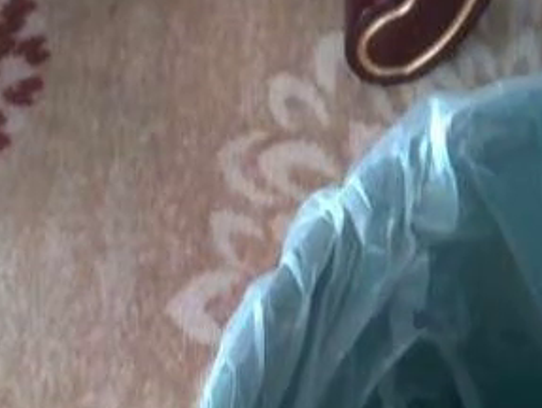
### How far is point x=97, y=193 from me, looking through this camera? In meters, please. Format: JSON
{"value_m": 0.437}

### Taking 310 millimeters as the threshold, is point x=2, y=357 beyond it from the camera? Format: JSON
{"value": true}

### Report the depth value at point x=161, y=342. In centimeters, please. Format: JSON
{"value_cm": 39.3}

